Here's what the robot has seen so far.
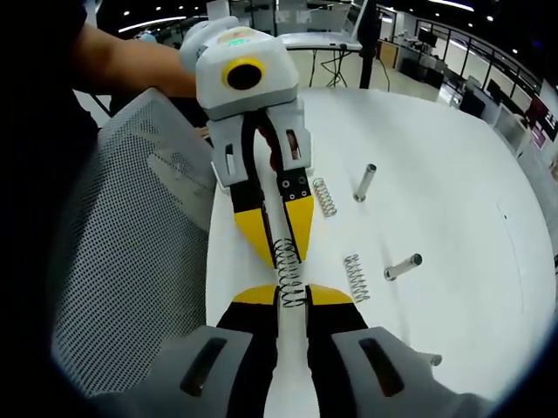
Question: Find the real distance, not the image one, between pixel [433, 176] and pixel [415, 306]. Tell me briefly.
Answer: ~9.1 in

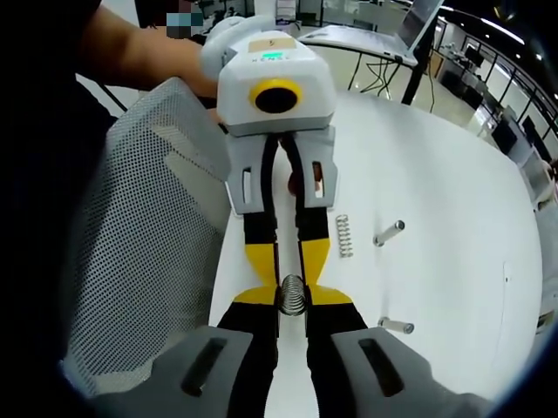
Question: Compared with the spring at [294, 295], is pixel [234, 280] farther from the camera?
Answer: Yes

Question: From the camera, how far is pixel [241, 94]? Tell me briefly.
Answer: About 3.1 in from the camera.

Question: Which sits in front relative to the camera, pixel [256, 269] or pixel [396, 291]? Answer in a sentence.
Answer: Pixel [256, 269] sits closer.

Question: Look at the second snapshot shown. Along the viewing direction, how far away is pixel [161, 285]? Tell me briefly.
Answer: Looks like 6.4 in.

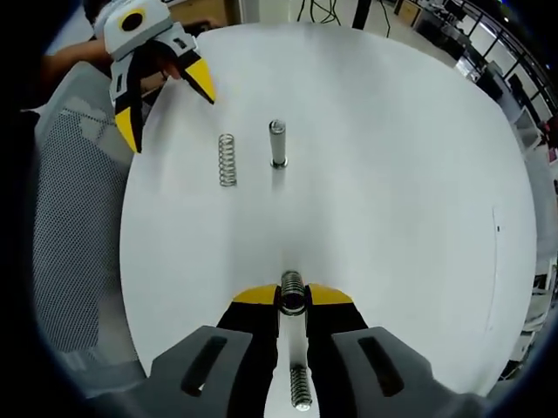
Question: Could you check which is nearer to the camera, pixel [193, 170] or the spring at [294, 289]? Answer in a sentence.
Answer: The nearer one is the spring at [294, 289].

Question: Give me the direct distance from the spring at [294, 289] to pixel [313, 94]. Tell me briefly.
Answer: roughly 8.4 in

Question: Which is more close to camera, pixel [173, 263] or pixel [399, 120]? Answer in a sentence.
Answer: The closer one is pixel [173, 263].

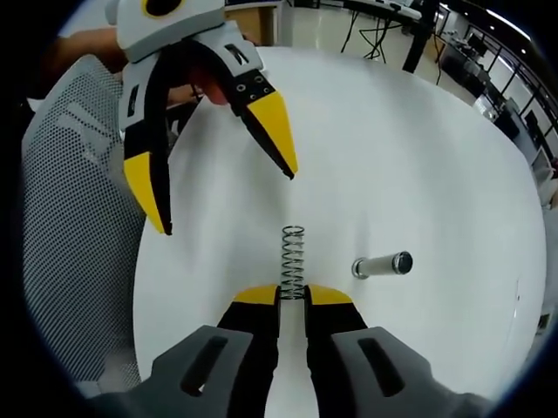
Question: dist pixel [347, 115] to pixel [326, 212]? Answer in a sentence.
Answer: It comes to 5.0 in.

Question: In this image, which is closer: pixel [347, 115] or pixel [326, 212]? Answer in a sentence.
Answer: That would be pixel [326, 212].

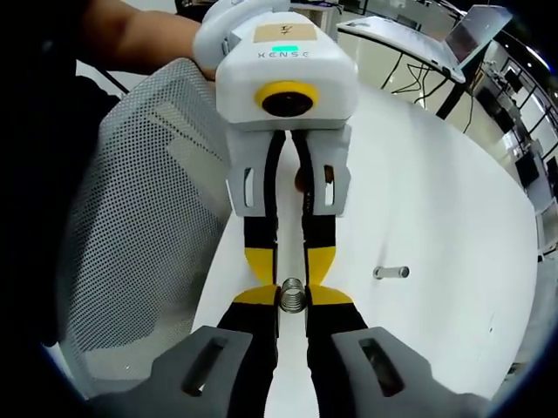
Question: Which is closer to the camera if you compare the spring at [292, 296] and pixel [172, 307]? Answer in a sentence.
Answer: The spring at [292, 296] sits closer.

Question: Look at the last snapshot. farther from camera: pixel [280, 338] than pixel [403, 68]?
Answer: No

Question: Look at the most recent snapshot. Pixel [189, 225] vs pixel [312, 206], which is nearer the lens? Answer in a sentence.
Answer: Pixel [312, 206] is the nearer one.

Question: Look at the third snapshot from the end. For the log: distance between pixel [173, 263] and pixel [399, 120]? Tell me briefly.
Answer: Just about 12.3 in.

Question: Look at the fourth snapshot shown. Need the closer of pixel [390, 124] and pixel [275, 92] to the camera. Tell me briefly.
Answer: Looks like pixel [275, 92].

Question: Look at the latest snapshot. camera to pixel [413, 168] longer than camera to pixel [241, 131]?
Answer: Yes

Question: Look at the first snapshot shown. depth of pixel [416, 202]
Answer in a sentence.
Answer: The depth is 8.9 in.

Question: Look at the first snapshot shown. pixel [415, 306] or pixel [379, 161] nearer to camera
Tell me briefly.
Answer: Should be pixel [415, 306].

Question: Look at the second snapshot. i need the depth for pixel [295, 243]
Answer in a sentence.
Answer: I'd estimate 8.7 in.

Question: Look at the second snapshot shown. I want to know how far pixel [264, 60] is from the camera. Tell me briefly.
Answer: 2.6 in, roughly.

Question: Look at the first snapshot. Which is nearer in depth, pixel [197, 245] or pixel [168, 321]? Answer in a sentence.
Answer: Pixel [168, 321] is the nearer one.

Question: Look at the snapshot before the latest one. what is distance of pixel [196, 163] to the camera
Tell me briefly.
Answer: Roughly 6.6 in from the viewpoint.

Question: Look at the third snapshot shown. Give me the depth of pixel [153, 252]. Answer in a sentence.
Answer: It's roughly 5.9 in from the lens.

